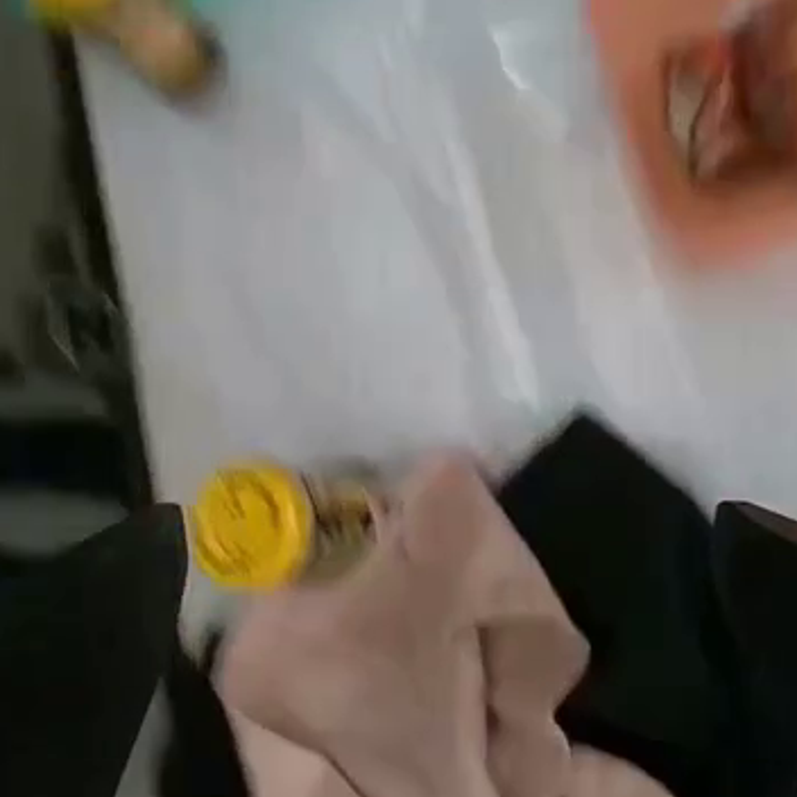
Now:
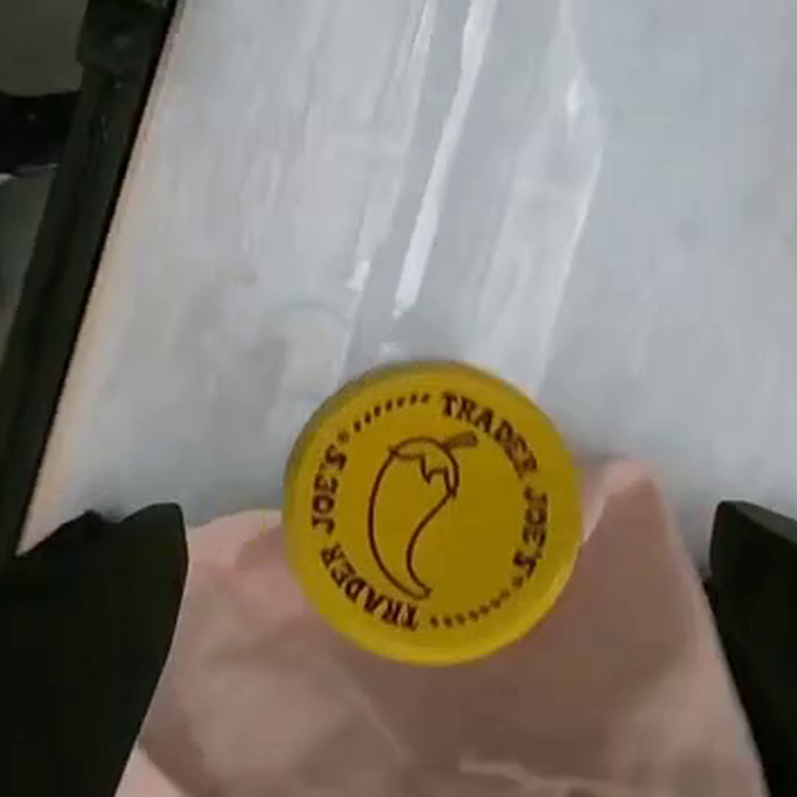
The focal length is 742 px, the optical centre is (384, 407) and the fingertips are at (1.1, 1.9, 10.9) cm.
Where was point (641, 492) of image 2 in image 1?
[448, 471]
